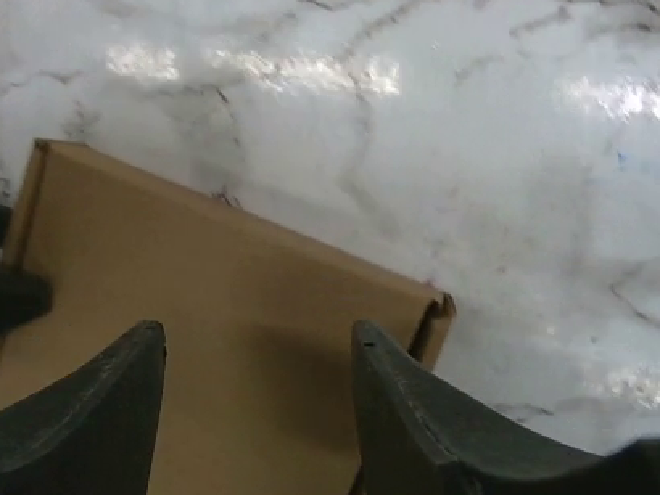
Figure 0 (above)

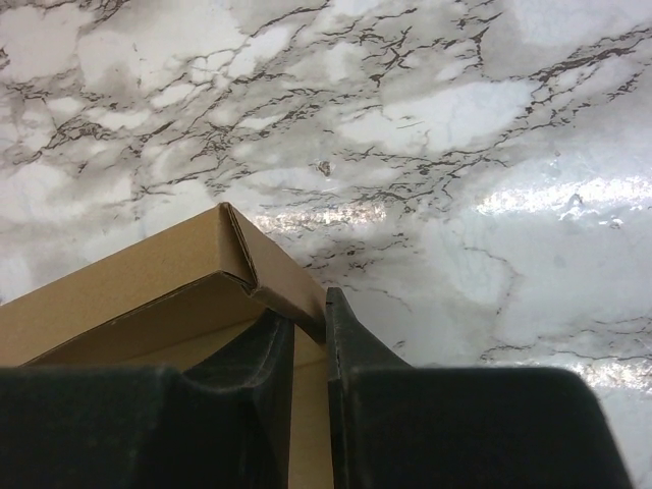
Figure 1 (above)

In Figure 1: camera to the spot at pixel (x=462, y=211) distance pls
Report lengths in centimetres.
15.8 cm

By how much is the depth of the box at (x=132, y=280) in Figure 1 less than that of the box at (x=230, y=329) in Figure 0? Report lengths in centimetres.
7.7 cm

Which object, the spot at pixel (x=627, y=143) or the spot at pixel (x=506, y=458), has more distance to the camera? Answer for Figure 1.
The spot at pixel (x=627, y=143)

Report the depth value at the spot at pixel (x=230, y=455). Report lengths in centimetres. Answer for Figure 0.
18.2 cm

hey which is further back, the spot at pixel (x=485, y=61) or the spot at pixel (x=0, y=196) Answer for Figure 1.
The spot at pixel (x=0, y=196)

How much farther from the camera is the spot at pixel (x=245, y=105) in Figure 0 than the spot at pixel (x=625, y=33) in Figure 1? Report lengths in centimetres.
5.5 cm

